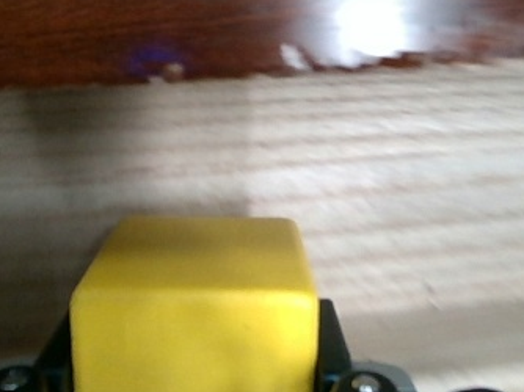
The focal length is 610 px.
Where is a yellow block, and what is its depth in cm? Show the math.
Location: (193, 311)
Edge pixels: (74, 350), (316, 350)
Apparent span = 316 − 74 = 242 px
Real span ≈ 4.8 cm
Depth = focal length × real span / apparent span = 610 × 4.8 / 242 = 12.1 cm
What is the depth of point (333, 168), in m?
0.199
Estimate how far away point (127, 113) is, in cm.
18.9
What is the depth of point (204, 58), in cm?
10.3
